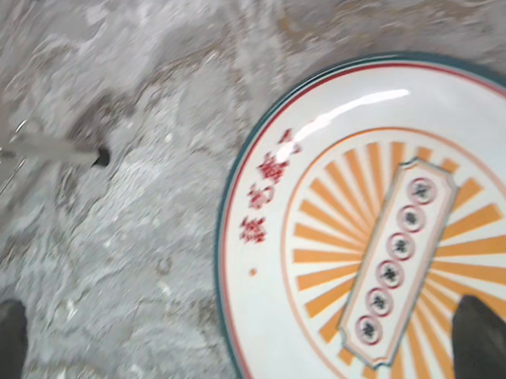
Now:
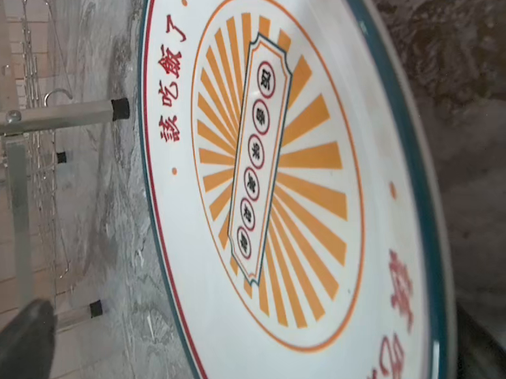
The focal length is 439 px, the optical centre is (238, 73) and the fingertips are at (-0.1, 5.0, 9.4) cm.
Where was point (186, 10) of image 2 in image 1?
[313, 129]
